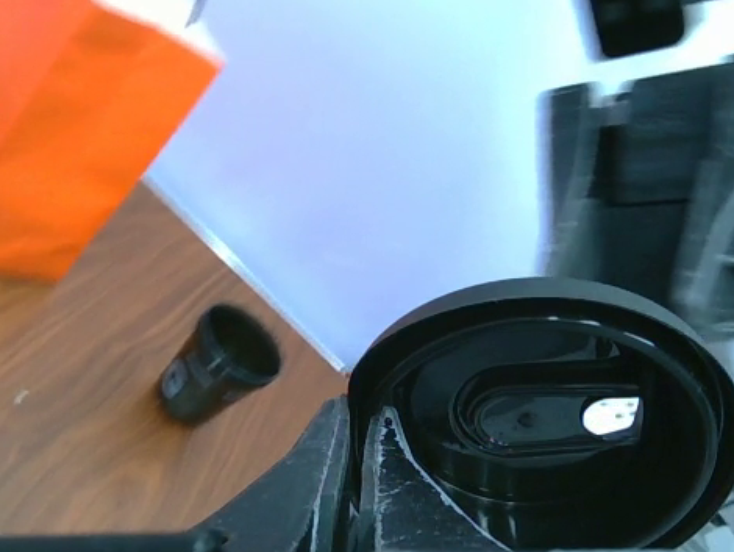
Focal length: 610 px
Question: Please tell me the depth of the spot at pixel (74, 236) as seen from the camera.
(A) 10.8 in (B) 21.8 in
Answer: (B)

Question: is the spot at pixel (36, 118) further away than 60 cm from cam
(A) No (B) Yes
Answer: (A)

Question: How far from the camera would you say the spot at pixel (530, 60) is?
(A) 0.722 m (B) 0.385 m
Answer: (A)

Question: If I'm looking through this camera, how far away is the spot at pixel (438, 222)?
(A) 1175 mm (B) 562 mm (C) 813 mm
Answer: (C)

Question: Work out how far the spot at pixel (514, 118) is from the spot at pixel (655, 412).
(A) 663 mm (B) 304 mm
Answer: (A)

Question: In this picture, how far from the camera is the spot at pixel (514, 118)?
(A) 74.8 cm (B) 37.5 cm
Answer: (A)

